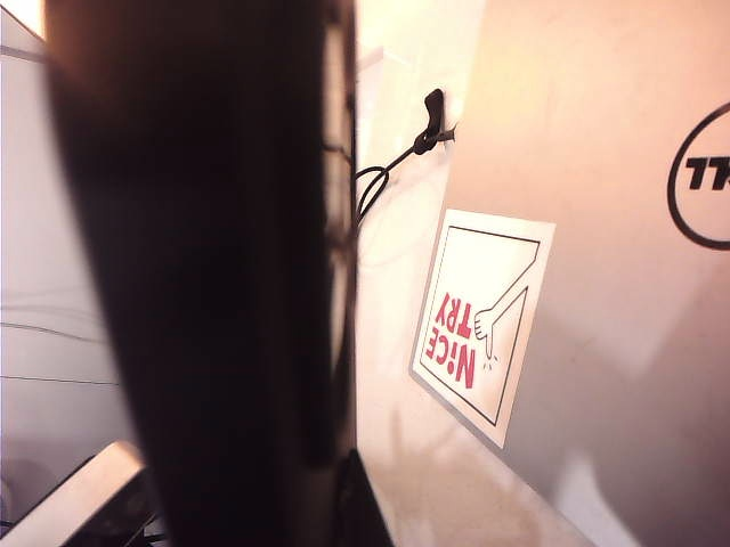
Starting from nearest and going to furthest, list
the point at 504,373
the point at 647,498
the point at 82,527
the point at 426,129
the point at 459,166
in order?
the point at 647,498 → the point at 82,527 → the point at 504,373 → the point at 459,166 → the point at 426,129

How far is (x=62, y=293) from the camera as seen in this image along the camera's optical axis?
2.548 ft

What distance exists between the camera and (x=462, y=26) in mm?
341

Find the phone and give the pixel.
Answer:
(207, 262)

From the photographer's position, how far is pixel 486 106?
256mm

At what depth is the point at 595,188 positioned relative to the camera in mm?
179

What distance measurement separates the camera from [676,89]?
0.154 meters

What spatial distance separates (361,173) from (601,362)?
1.165 feet

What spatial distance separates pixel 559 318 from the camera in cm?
18.6

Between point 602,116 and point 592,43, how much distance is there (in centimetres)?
3.2

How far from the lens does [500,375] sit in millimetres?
214

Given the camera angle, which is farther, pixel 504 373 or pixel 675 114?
pixel 504 373

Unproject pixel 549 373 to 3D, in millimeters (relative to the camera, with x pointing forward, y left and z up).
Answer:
(187, -64, -36)

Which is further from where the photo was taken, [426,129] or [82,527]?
[426,129]

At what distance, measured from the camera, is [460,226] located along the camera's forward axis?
26.3 centimetres

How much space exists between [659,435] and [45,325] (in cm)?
84.7

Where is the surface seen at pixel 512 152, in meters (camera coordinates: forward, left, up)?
(0.229, -0.062, 0.053)

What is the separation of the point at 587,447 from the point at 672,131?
0.329 ft
